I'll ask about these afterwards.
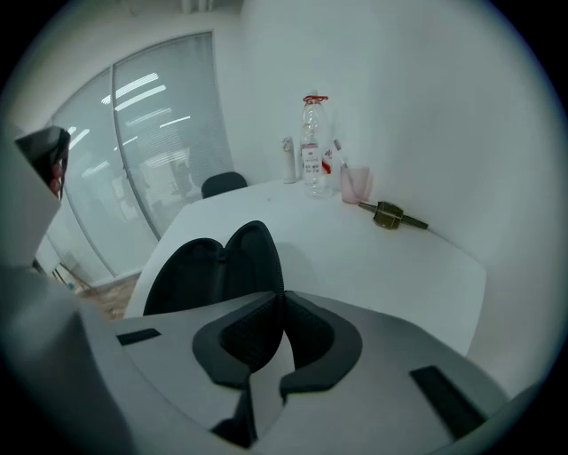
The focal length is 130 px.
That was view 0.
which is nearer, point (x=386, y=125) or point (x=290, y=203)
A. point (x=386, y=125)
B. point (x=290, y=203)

A

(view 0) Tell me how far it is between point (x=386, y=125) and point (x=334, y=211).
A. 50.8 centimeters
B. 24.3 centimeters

B

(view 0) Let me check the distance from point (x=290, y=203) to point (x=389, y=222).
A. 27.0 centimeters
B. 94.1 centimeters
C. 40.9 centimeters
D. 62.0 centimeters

A

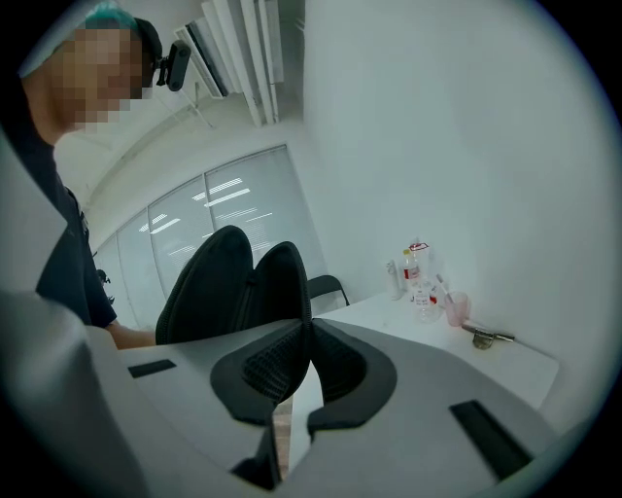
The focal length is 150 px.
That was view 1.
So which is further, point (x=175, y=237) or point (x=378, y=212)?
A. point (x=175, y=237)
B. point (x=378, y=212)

A

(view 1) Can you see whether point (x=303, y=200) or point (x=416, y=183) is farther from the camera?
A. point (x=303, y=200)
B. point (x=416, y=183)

A

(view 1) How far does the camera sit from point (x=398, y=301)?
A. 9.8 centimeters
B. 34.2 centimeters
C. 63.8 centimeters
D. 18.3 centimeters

C

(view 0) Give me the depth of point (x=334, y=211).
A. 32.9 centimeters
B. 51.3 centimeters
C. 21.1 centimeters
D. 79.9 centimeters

A

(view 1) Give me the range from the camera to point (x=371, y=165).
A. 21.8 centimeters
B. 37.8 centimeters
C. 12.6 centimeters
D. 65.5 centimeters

D

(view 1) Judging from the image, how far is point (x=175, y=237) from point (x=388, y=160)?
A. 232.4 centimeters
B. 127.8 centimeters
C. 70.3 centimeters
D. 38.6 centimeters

A

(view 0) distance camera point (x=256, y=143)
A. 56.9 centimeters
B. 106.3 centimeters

B

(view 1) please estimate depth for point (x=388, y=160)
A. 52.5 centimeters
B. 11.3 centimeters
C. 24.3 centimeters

A

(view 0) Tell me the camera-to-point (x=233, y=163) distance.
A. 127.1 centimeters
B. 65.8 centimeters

A

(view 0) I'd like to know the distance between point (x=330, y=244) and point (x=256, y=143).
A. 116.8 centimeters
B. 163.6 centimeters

A

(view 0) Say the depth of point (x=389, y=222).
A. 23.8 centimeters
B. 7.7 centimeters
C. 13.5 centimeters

A

